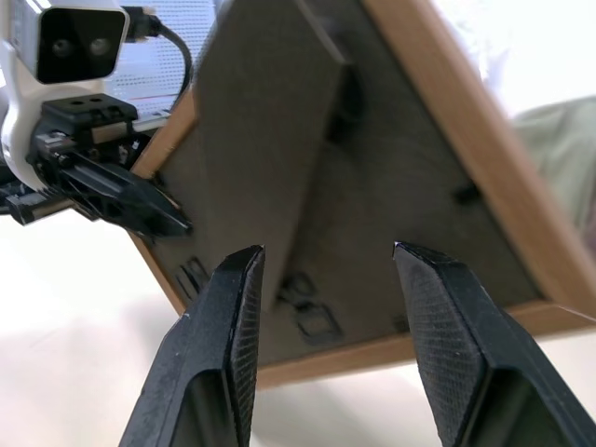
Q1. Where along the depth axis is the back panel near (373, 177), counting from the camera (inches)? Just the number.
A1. 3.9

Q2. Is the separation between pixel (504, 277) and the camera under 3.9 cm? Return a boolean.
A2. false

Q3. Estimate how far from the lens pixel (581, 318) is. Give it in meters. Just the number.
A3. 0.084

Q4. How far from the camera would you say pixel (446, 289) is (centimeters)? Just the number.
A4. 6.9

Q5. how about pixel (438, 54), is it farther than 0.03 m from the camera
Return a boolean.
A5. true

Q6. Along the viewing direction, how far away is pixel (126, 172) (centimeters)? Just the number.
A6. 16.1

